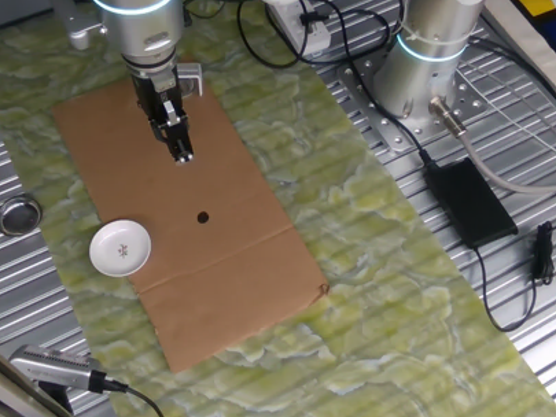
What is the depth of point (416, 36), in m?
1.07
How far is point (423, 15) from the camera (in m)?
1.02
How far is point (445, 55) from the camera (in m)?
1.08
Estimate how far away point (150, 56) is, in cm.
75.8
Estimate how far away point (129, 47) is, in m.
0.74
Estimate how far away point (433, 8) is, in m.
1.00
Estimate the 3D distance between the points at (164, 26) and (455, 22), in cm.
51.6
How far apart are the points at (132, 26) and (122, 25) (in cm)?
1.3
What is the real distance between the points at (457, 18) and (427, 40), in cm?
6.6
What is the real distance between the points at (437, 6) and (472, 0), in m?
0.05
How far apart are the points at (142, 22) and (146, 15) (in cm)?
1.0
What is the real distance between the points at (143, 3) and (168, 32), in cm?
6.1
